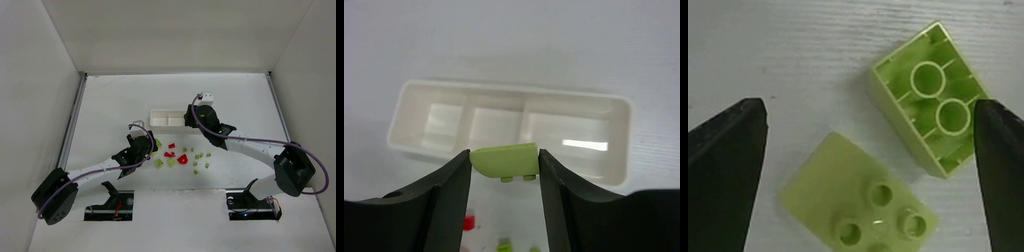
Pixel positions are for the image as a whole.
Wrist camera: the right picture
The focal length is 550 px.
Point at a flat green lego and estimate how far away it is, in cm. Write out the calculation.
Location: (859, 207)
Edges: (827, 247), (891, 173)
Apparent span = √((891 − 827)² + (247 − 173)²) = 98 px
Actual span ≈ 3.2 cm
Depth = focal length × actual span / apparent span = 550 × 3.2 / 98 = 18.0 cm
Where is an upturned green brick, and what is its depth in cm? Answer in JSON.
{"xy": [931, 96], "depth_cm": 19.2}
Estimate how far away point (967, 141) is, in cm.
19.5
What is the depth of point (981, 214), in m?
0.215
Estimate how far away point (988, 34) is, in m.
0.227
